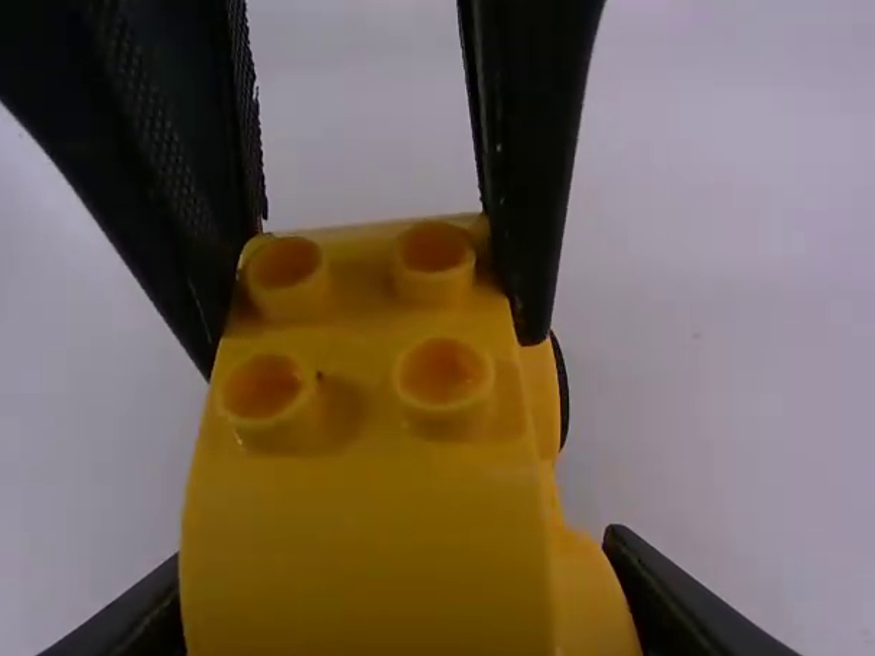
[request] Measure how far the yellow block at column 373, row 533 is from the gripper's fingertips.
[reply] About 49 mm.
